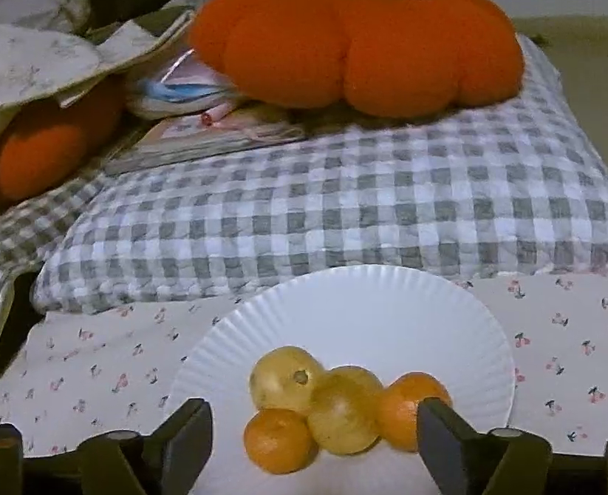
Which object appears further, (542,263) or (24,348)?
(24,348)

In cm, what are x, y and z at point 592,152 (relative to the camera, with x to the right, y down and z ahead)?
(26.7, -9.2, 45.6)

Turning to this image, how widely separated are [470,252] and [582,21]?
200.8 cm

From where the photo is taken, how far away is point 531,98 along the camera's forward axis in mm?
536

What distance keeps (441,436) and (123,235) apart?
1.439 ft

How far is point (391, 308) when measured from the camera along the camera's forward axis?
1.207ft

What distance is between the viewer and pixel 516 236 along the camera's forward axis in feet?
1.306

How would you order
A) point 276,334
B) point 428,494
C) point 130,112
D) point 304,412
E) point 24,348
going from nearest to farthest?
point 428,494, point 304,412, point 276,334, point 24,348, point 130,112

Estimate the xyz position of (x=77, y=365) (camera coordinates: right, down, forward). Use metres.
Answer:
(-0.200, 0.101, 0.447)

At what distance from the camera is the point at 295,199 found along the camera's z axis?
46.3 centimetres

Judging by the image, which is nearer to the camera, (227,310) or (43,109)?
(227,310)

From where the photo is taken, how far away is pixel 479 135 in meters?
0.468

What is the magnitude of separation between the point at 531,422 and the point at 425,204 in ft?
0.624

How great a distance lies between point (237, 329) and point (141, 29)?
2.047ft

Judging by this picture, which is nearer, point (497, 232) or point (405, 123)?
point (497, 232)

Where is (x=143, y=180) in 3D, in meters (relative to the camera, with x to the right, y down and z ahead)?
(-0.169, -0.071, 0.563)

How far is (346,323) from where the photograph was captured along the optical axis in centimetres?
37.6

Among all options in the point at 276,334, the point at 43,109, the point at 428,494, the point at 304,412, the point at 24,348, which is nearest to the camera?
the point at 428,494

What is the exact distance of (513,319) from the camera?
1.207 feet

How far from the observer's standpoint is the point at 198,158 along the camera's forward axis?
22.63 inches

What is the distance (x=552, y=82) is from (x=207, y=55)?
43.4cm

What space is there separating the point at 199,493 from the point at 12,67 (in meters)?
0.562

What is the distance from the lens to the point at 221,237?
0.468m
